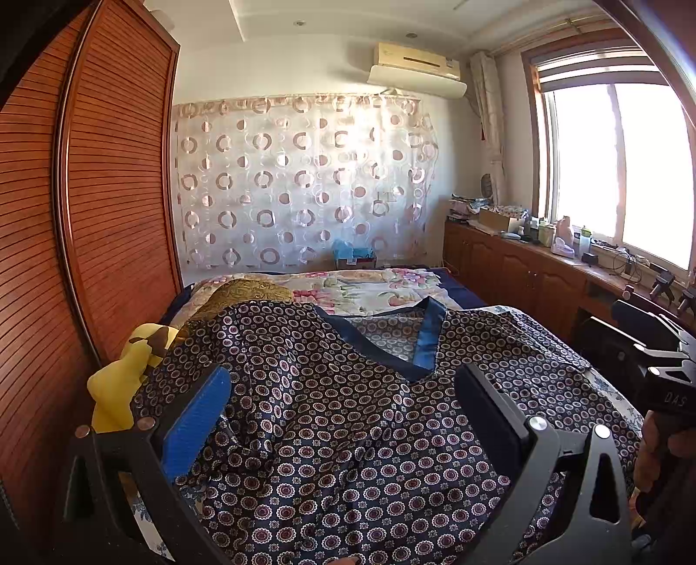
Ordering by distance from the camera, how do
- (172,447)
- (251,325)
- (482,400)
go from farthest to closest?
(251,325), (482,400), (172,447)

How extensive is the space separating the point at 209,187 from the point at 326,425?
2.125 metres

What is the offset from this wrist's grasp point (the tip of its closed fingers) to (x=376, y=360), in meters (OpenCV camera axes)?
(0.053, 0.068, 0.261)

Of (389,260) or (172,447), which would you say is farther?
(389,260)

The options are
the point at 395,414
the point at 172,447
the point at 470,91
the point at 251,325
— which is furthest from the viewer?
the point at 470,91

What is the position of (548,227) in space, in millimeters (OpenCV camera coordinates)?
(1439, -449, 1413)

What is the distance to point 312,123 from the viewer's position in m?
1.820

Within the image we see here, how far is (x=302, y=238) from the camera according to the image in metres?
2.137

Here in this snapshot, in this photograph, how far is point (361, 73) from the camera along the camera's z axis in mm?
1697

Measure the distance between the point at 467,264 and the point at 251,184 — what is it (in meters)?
1.848

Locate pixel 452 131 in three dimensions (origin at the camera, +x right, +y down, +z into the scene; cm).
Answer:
(100.7, -145.4, 195.7)

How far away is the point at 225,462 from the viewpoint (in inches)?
8.46

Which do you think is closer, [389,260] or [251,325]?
[251,325]

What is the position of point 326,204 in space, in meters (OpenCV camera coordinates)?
(-0.112, -0.704, 2.081)

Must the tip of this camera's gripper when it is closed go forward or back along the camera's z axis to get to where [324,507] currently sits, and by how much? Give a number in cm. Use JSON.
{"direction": "forward", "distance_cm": 4.4}

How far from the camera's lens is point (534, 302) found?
1352mm

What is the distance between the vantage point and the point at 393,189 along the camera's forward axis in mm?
2102

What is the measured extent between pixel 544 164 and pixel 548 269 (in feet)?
3.020

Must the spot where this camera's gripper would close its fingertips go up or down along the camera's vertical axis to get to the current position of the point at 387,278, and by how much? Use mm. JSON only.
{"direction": "up", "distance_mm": 114}

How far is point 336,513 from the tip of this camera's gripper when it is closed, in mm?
163

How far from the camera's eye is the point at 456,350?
415 millimetres

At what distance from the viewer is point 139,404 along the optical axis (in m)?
0.261

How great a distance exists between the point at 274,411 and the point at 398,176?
7.110ft

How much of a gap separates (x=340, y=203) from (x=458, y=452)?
207.2 centimetres

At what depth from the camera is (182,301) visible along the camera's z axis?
1.115 m

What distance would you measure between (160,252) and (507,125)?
102.51 inches

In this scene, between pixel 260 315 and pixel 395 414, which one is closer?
pixel 395 414
